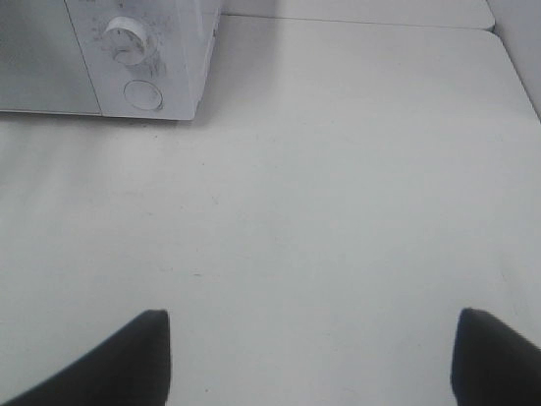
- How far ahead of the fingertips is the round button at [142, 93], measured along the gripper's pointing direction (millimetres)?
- 395 mm along the approach axis.
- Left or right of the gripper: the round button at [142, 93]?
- Left, no doubt.
